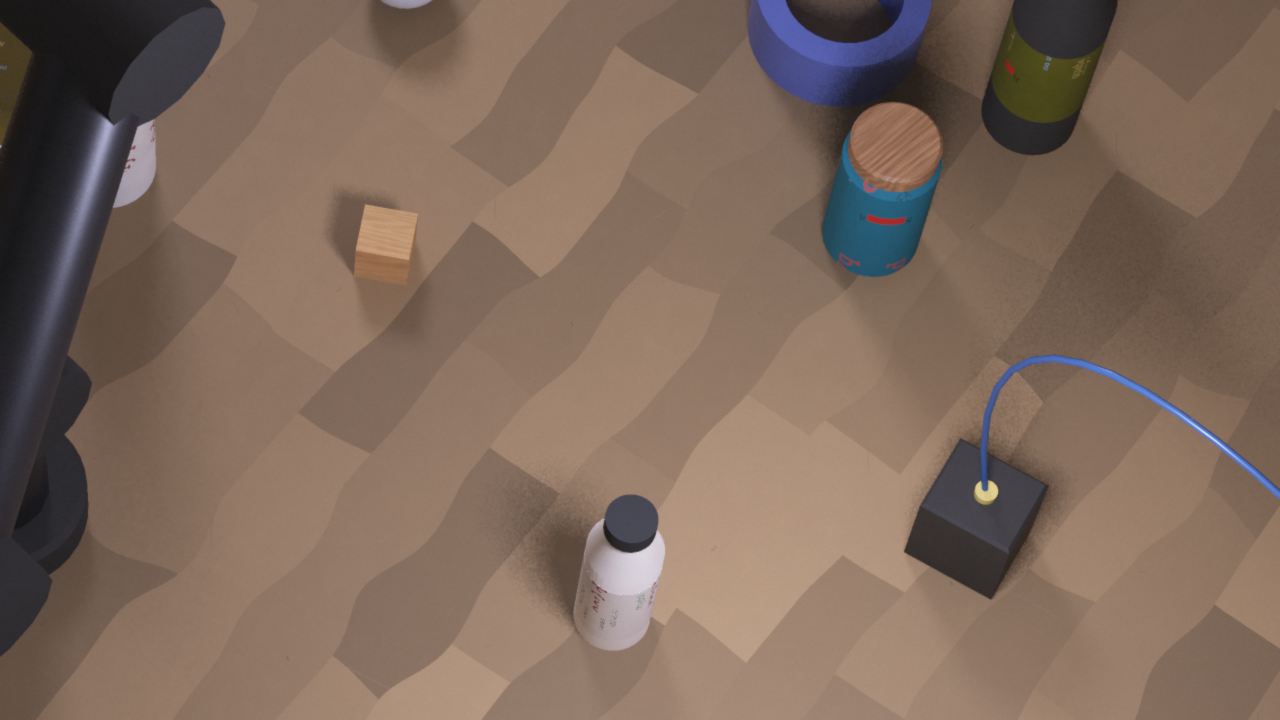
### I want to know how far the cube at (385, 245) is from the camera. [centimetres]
252 cm.

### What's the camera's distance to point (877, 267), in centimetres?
256 cm.

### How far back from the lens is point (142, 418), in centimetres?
249 cm.

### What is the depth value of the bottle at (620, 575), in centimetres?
236 cm.

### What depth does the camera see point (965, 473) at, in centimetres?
245 cm.

